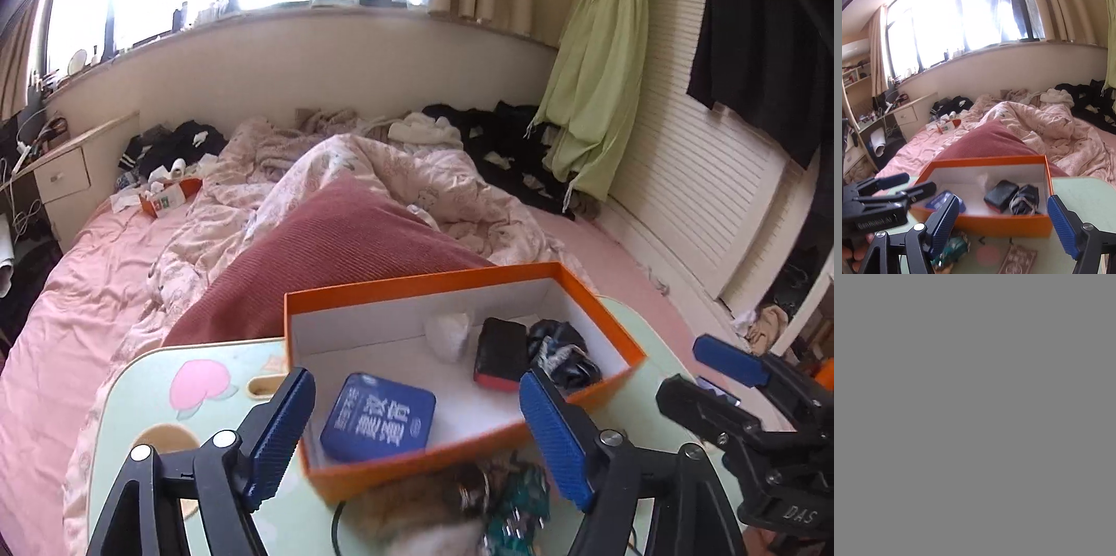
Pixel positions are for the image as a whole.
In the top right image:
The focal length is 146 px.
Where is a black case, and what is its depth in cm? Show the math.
Location: (1001, 193)
Endpoints: (991, 209), (1008, 181)
Apparent span = √((1008 − 991)² + (209 − 181)²) = 33 px
Actual span ≈ 6.0 cm
Distance = focal length × actual span / apparent span = 146 × 6.0 / 33 = 26.5 cm
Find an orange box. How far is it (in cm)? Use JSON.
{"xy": [1003, 225], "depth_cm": 18.0}
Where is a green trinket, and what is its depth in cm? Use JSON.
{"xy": [953, 248], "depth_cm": 16.4}
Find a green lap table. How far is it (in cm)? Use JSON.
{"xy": [1085, 194], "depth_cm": 24.2}
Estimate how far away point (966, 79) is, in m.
1.28
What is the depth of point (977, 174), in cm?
30.1
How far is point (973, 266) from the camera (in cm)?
17.0
